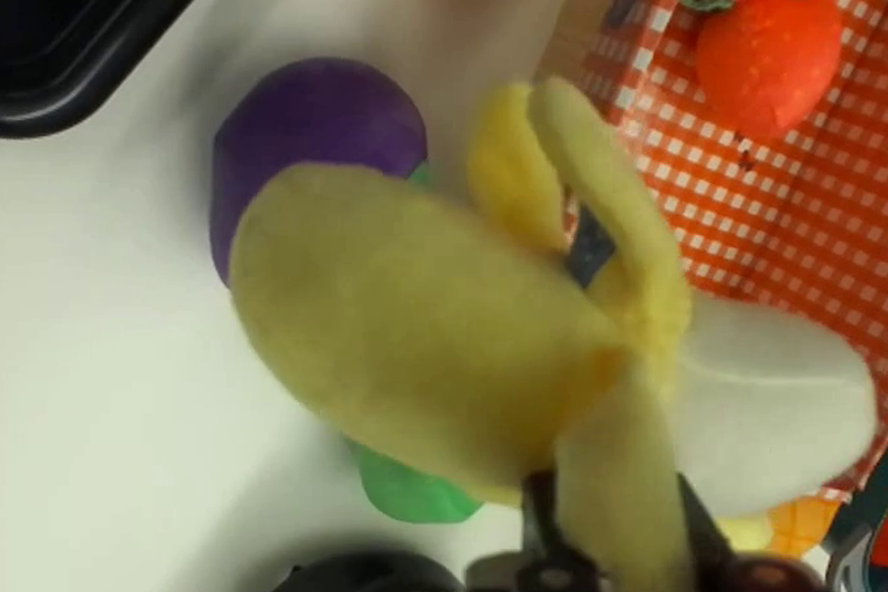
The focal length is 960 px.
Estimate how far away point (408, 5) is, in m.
0.332
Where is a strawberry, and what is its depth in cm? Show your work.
Position in the image: (769, 45)
Edge pixels: (743, 2), (801, 120)
Size in the image = sqrt((801 - 743)^2 + (120 - 2)^2) = 131 px
Real size: about 4.5 cm
Distance from the camera = focal length * real size / size in the image = 960 * 4.5 / 131 = 33.0 cm
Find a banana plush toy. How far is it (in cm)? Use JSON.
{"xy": [496, 375], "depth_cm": 15.8}
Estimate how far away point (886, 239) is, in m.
0.379
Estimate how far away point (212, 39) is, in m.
0.316
